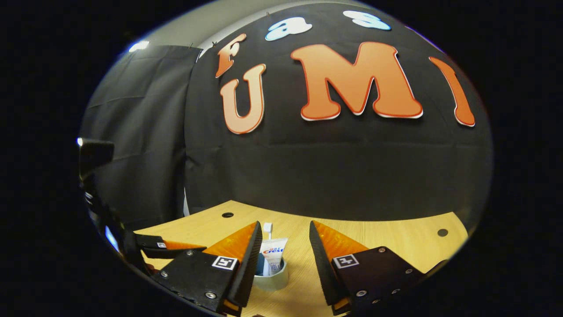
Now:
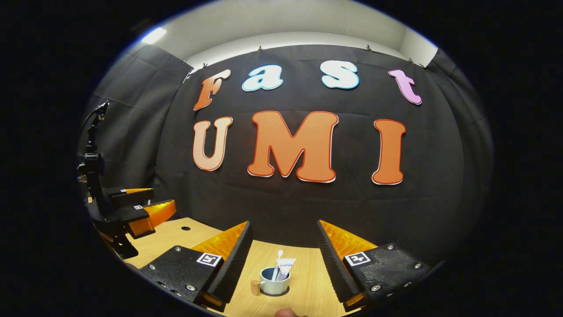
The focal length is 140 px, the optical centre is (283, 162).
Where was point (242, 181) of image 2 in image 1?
[295, 134]
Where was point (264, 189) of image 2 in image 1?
[328, 138]
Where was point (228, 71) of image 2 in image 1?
[243, 35]
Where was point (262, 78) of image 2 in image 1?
[286, 28]
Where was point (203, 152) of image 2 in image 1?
[236, 113]
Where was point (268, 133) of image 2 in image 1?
[318, 66]
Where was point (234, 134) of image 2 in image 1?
[272, 79]
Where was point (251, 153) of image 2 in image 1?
[302, 92]
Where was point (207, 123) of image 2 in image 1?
[235, 81]
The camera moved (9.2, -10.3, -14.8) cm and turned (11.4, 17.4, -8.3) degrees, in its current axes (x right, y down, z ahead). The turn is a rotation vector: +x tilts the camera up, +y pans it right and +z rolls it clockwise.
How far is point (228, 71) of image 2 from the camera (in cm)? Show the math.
In image 1: (243, 35)
Lens distortion: too large to triangulate
Depth ~ 66.3 cm
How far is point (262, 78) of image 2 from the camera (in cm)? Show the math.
In image 1: (286, 28)
Lens distortion: too large to triangulate
Depth ~ 57.7 cm
